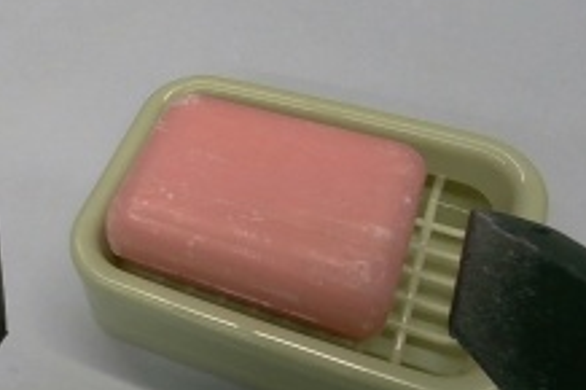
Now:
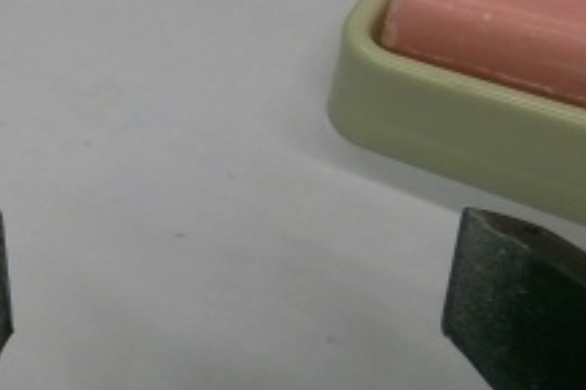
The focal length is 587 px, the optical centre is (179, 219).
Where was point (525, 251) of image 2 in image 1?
on the gripper
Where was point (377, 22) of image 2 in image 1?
[107, 225]
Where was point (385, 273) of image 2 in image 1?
out of view
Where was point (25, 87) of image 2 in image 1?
out of view
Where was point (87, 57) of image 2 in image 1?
out of view
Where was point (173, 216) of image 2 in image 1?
out of view
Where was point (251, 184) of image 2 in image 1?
out of view
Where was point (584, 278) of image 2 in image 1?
on the gripper
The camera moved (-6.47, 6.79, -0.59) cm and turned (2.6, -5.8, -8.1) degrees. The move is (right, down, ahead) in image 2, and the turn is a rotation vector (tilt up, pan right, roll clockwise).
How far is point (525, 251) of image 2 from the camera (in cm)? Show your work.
Match in image 1: it moves with the camera, so can't triangulate
Depth by eye ≈ 8.0 cm
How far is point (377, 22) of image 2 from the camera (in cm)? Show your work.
Match in image 1: (107, 225)
Lens distortion: small
Corrected for the turn = (107, 225) rotated by (-2.6, 5.8, 8.1) degrees = (165, 245)
Parallax in y = 245 − 22 = 223 px
Pixels from centre = 245 − 219 = 26 px
Depth = (focal length × move down − pixels from centre × move ahead) ÷ parallax = (587 × 6.79 − 26 × (-0.59)) ÷ 223 = (3985.73 − (-15.34)) ÷ 223 = 4001.07 ÷ 223 = 17.9 cm
